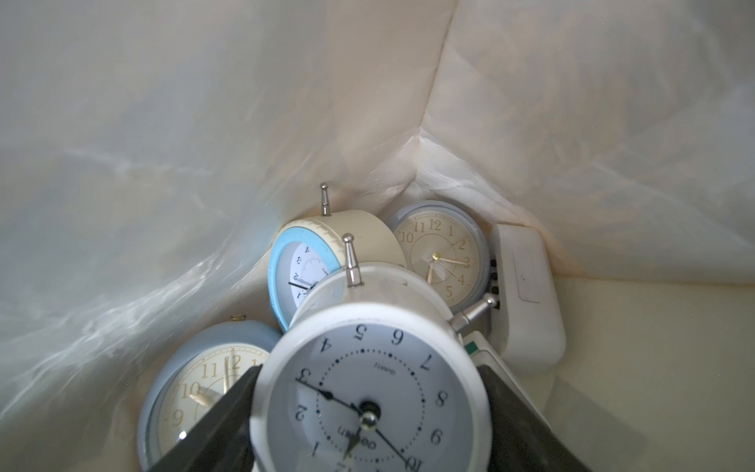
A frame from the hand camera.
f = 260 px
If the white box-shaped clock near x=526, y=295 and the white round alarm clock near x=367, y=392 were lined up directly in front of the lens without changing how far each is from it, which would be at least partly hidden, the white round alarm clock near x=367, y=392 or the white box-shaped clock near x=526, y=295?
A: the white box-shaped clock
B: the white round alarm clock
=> A
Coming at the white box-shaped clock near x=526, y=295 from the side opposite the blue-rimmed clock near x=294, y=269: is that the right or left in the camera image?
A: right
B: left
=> A
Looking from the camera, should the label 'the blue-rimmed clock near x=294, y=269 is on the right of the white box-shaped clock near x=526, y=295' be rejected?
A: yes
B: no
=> A
